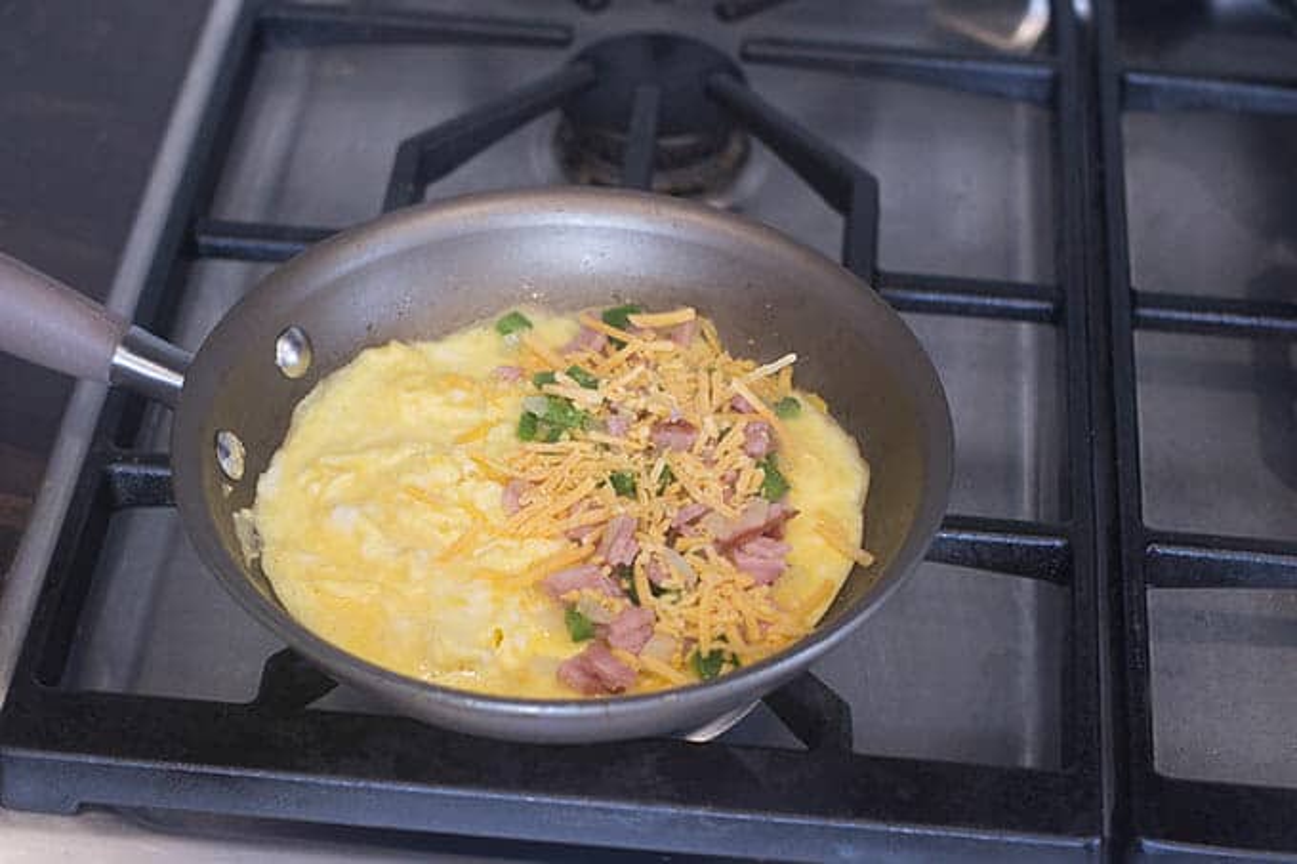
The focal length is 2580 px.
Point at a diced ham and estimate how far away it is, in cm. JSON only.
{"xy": [754, 523], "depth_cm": 70.6}
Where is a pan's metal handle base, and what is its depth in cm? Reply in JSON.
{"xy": [149, 367], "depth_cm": 71.0}
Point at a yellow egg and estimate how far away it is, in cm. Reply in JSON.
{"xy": [441, 515], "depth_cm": 72.0}
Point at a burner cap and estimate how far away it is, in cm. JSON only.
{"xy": [679, 115], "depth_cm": 87.6}
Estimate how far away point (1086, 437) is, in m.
0.753
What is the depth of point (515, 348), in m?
0.779
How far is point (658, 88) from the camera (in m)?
0.870
